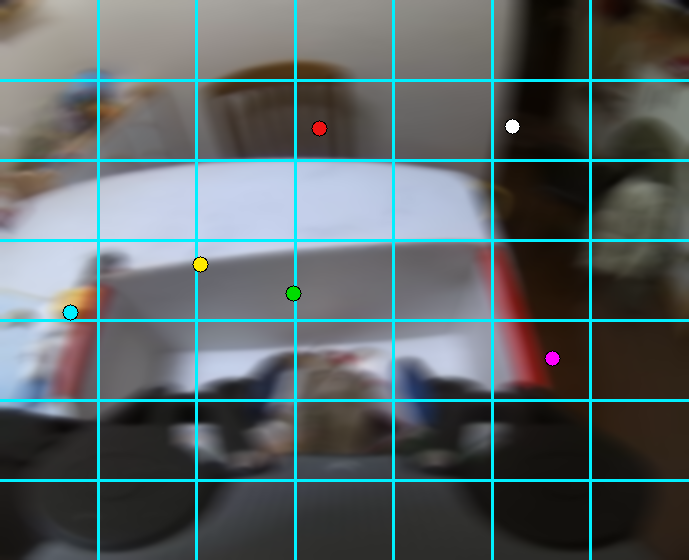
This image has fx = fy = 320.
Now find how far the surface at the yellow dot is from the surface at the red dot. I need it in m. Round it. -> 0.89 m
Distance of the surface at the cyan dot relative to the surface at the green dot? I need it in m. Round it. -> 0.30 m
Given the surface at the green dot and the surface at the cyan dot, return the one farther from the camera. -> the surface at the cyan dot
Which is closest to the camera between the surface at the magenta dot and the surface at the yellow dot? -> the surface at the yellow dot
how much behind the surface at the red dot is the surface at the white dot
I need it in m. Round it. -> 1.12 m
